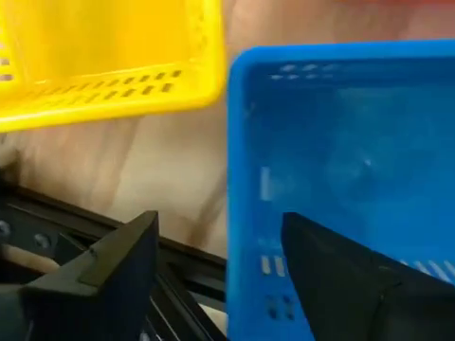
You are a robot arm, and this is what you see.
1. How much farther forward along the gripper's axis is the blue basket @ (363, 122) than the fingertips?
Around 4.4 centimetres to go.
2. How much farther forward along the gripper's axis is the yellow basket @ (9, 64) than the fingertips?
Around 5.8 centimetres to go.
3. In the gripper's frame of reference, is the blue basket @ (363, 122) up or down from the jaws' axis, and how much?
The gripper should go 2.9 centimetres up.
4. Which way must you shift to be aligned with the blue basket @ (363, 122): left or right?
Right, that's it.
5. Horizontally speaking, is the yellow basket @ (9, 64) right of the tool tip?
no
